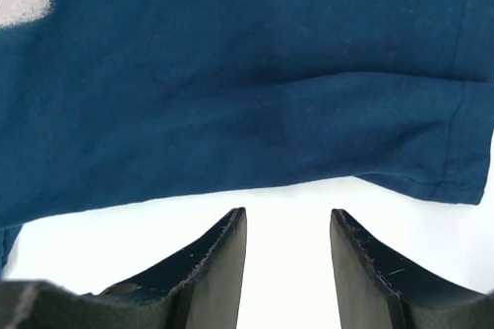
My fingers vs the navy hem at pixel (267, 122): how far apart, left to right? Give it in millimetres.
Left: 15 millimeters.
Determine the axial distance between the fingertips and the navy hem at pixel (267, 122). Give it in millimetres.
95 millimeters.
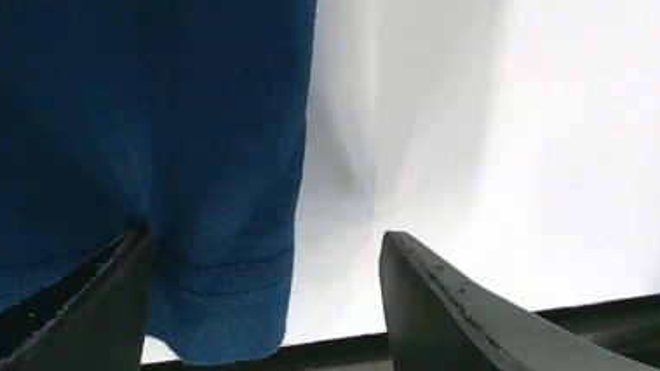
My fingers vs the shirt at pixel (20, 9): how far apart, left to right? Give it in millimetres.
Left: 44 millimeters.
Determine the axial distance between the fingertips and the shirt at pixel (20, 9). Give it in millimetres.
19 millimeters.
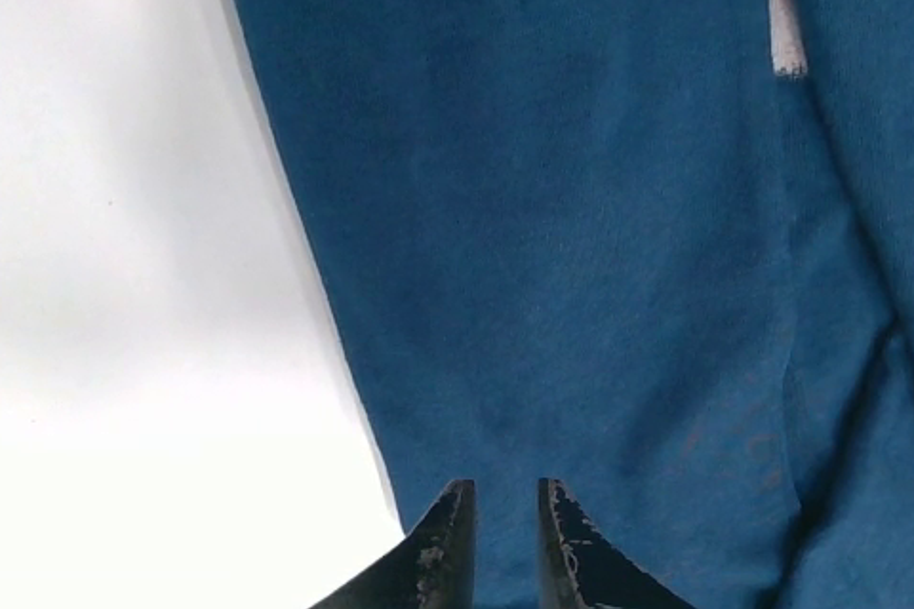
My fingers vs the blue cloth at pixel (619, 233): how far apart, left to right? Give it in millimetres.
Right: 32 millimeters.
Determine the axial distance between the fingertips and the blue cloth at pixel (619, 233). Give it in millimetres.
71 millimeters.
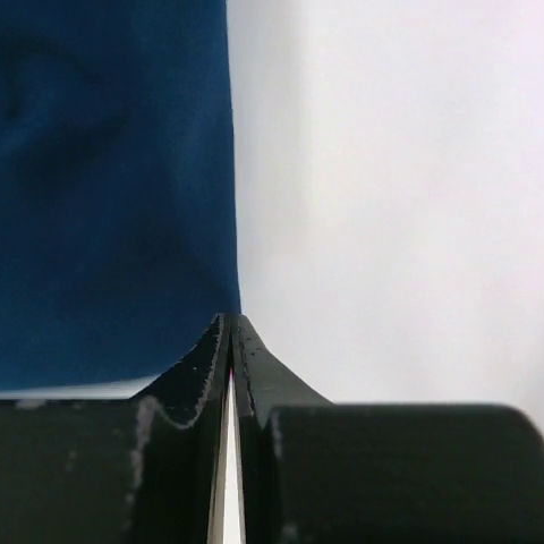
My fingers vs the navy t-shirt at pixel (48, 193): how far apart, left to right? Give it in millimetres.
Left: 51 millimeters.
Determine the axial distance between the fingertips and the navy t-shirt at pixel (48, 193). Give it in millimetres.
15 millimeters.
